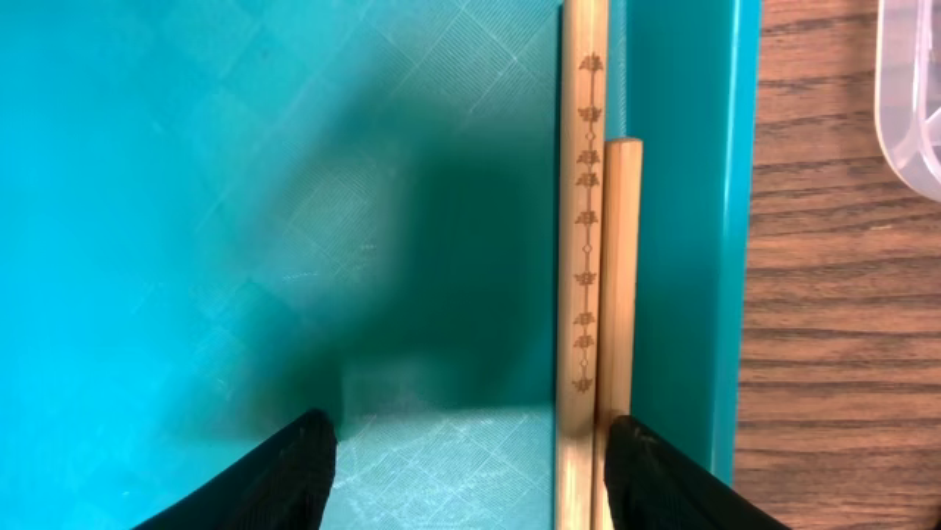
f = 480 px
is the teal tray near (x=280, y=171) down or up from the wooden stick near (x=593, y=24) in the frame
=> down
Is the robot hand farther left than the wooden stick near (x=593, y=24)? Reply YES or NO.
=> YES
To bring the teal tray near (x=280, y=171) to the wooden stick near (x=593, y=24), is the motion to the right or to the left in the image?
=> right
